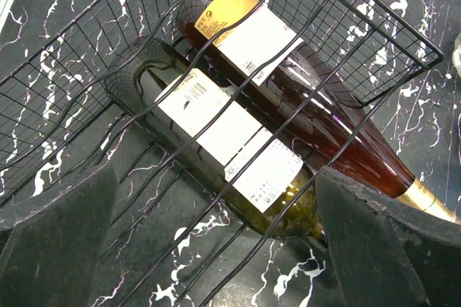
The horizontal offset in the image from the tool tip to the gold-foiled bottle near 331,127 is 100 mm to the right.
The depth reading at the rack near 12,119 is 341 mm.
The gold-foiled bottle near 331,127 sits 291 mm from the camera.
